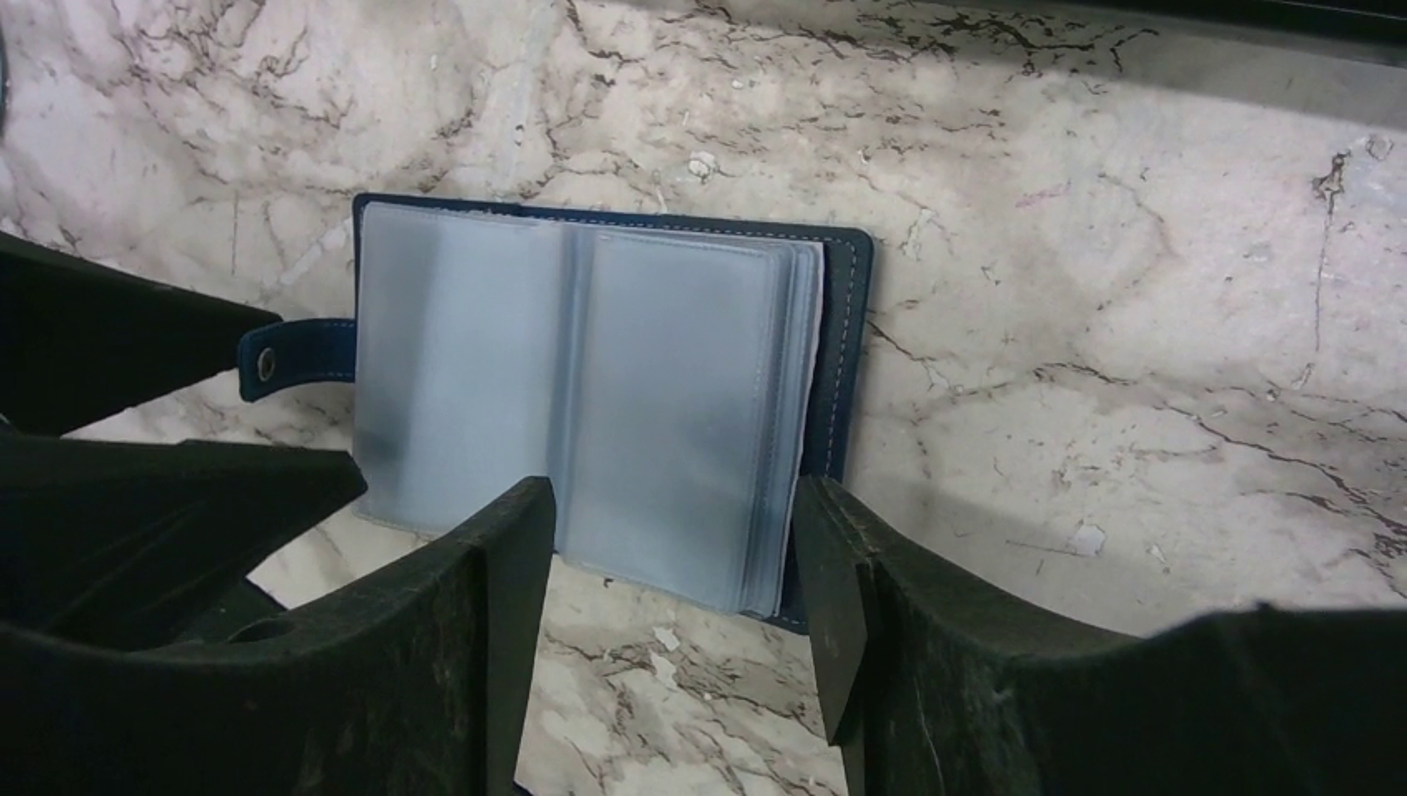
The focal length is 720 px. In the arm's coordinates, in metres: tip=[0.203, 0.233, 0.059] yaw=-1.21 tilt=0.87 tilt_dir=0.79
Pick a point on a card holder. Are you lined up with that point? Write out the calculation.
Card holder: pixel (681, 377)
Going straight down, the gripper lands at: (742, 462)
Gap right in the image ≈ -0.017 m
Gap up in the image ≈ 0.021 m
Image right, in the arm's axes = (cos(yaw), sin(yaw)) = (cos(-1.21), sin(-1.21)) = (0.353, -0.936)
Image up, in the arm's axes = (-sin(yaw), cos(yaw)) = (0.936, 0.353)
Move = gap right × image right + gap up × image up = -0.017 × (0.353, -0.936) + 0.021 × (0.936, 0.353) = (0.014, 0.023) m
Target = tip + move = (0.203, 0.233) + (0.014, 0.023) = (0.217, 0.256) m
Distance to move = √(0.014² + 0.023²) = 0.027 m
Lined up (within 0.02 m)? 0.027 ≥ 0.02, so no
